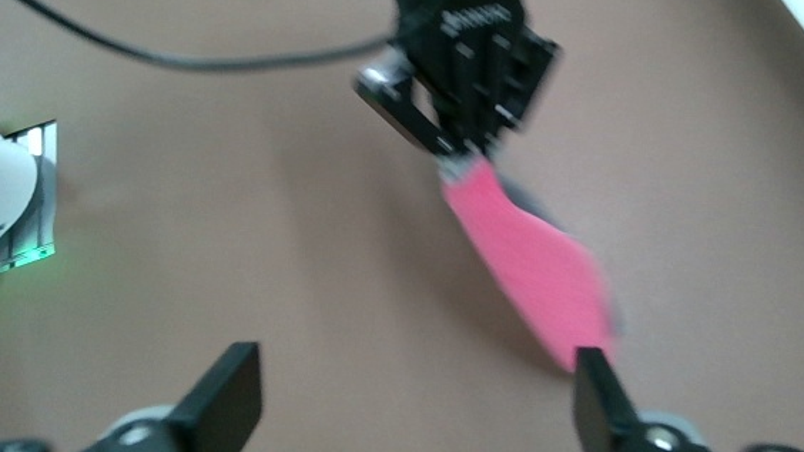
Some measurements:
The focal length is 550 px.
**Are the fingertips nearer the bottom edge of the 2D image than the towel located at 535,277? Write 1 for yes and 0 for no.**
1

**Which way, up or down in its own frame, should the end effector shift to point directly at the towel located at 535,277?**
down

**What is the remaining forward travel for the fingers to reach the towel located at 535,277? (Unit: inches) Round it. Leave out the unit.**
9

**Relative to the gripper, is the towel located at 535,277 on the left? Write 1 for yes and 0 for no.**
0

